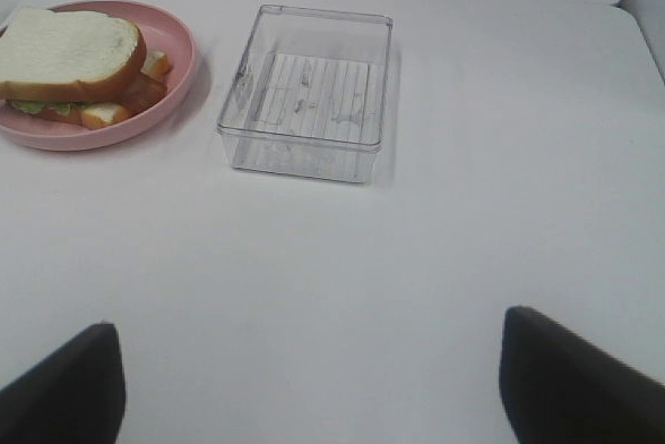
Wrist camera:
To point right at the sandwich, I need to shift 18 cm left and 1 cm up.
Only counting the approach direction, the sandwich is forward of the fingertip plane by 39 cm.
